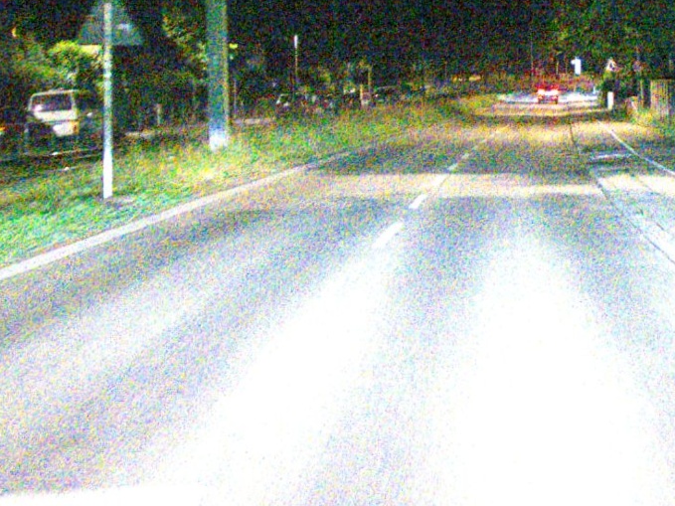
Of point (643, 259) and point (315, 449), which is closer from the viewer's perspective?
point (315, 449)

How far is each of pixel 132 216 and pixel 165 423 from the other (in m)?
11.7

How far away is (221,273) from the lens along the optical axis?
13980mm

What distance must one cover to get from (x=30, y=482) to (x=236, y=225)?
12379 mm

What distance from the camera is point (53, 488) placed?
6.66 m

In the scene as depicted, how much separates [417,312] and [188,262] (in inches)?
162

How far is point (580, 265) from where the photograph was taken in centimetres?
1435

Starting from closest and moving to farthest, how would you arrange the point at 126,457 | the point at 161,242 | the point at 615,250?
the point at 126,457 < the point at 615,250 < the point at 161,242

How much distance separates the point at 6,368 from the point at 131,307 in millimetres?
2480

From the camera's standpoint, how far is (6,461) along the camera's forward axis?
702 centimetres

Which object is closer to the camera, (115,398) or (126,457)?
(126,457)

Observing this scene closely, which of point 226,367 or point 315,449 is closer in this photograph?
point 315,449

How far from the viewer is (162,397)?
28.0 feet

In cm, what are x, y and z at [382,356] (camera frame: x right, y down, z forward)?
(26, 57, 948)

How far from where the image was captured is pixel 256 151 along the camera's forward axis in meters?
32.5

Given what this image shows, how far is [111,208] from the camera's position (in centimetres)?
1956

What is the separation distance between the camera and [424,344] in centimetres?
1002

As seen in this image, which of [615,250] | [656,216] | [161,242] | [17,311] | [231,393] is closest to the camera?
[231,393]

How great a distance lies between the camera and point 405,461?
22.6ft

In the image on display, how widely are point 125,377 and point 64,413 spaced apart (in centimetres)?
100

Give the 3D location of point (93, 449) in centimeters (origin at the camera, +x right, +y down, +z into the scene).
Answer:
(-105, 81, 727)

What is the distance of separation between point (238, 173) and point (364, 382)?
20.3 meters

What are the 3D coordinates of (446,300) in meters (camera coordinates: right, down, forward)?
(0.81, 0.34, 11.99)
